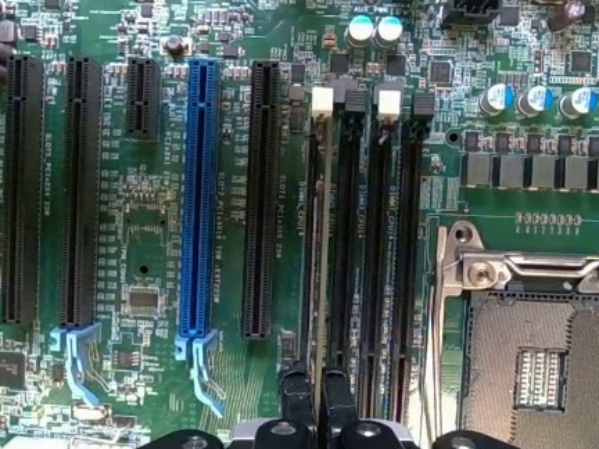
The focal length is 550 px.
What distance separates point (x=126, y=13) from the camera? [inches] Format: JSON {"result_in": 7.2}
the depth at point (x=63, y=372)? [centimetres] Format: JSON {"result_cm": 18.5}
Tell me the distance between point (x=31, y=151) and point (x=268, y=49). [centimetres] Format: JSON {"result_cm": 8.7}
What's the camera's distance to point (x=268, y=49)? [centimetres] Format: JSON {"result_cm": 18.4}
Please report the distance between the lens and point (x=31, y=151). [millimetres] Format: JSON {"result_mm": 179}
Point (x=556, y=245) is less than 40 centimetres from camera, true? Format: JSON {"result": true}
